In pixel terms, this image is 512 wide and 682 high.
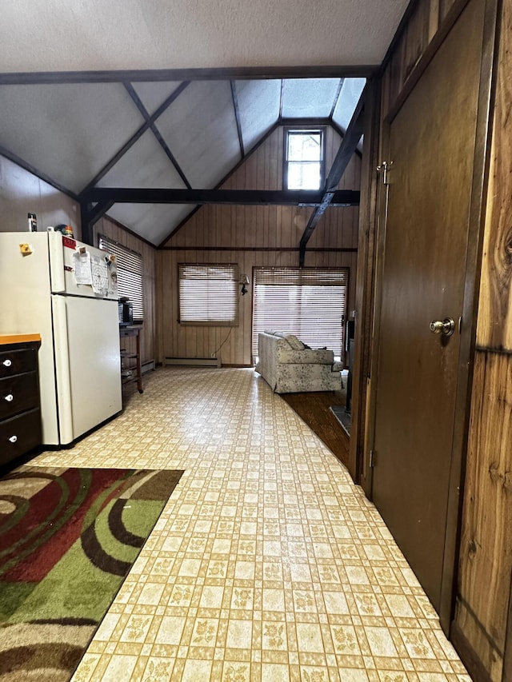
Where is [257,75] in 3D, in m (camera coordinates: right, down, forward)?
(0.01, -1.57, 1.65)

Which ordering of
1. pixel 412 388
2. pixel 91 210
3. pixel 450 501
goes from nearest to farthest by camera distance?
1. pixel 450 501
2. pixel 412 388
3. pixel 91 210

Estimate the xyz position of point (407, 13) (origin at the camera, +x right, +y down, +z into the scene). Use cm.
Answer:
(66, -143, 122)

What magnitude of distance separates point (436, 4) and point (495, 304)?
119 centimetres

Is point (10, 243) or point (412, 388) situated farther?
point (10, 243)

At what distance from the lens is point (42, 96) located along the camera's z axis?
226 cm

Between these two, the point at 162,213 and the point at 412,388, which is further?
the point at 162,213

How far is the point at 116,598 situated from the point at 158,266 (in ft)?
18.9

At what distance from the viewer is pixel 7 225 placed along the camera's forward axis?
2.43m

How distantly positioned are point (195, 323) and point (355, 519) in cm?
512

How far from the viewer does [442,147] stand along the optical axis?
1.01 m

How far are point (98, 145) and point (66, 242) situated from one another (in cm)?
172

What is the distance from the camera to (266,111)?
192 inches

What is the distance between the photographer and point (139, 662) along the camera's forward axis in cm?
82

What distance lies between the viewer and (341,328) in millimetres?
6059

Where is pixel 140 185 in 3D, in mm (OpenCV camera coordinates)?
(-1657, -2225, 4004)

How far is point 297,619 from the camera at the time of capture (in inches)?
37.4

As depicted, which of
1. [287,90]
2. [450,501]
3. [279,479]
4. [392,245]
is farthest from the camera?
[287,90]

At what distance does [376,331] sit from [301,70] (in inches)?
61.7

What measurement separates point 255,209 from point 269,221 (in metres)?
0.37

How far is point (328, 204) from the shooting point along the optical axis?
401 cm

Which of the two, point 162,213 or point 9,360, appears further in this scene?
point 162,213

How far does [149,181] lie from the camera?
4.04 m
